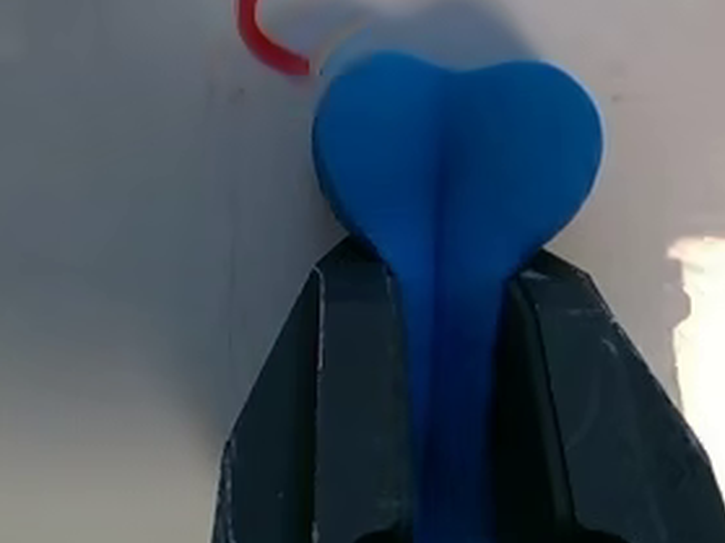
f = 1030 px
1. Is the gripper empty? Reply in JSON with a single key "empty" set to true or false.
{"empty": false}
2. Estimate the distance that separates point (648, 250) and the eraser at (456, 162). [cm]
4.1 centimetres
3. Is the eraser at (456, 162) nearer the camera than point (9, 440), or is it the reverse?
the eraser at (456, 162)
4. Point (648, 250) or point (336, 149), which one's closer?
point (336, 149)
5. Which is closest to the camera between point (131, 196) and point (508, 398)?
point (508, 398)
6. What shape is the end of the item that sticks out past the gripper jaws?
It has two rounded lobes and narrows toward the jaws, a bit like a heart.
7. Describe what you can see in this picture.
Two dark gripper jaws are squeezing a smooth blue object between them. Behind it is a plain pale surface with a curved red mark near the top. There is a bright patch at the right edge.
